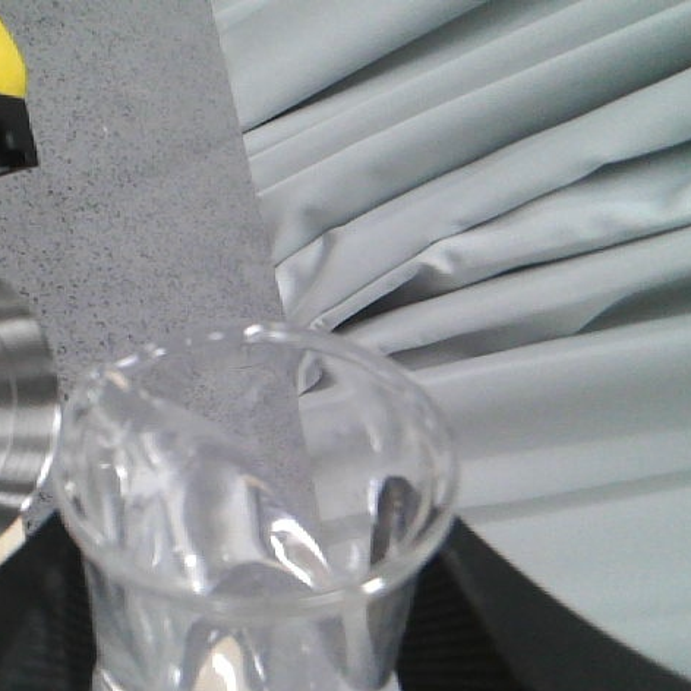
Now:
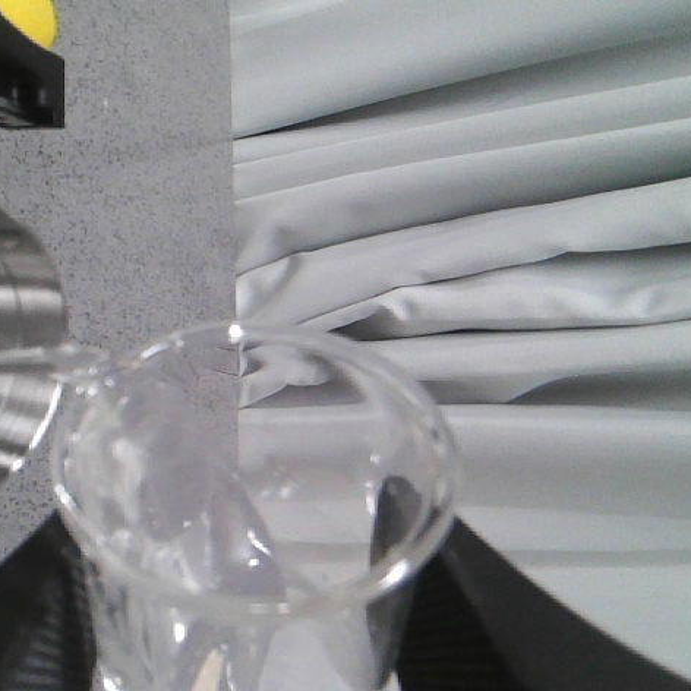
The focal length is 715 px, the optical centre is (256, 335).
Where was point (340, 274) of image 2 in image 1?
[375, 241]
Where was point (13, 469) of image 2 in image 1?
[23, 508]
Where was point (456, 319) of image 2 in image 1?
[502, 260]
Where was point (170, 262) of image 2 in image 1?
[203, 268]
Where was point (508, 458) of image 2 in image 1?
[589, 389]
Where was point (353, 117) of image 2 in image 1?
[356, 81]
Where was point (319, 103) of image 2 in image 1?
[319, 75]
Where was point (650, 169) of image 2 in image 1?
[675, 57]
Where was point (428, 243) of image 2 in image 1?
[457, 189]
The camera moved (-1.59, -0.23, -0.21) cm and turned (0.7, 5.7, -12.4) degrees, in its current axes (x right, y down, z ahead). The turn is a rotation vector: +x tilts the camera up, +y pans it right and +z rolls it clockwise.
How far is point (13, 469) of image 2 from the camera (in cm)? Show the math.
Match in image 1: (23, 508)
Lens distortion: small
Without the rotation = (23, 508) rotated by (-0.7, -5.7, 12.4) degrees = (-94, 460)
Parallax in x = -94 - 13 = -107 px
Pixels from centre = -94 - 256 = -350 px
Depth = (focal length · move right - pixels from centre · move ahead) / parallax = (715 · (-1.59) - (-350) · (-0.21)) / (-107) = (-1136.85 - 73.5) / (-107) = -1210.35 / (-107) = 11.3 cm
